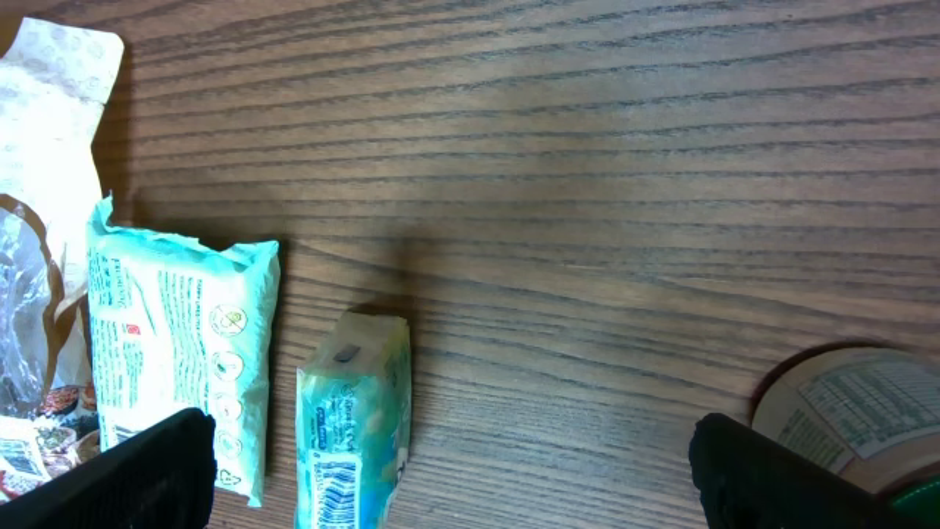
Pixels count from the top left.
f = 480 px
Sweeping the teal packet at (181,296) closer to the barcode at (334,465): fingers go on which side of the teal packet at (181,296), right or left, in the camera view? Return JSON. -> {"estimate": "left"}
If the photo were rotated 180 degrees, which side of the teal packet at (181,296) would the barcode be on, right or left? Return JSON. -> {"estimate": "left"}
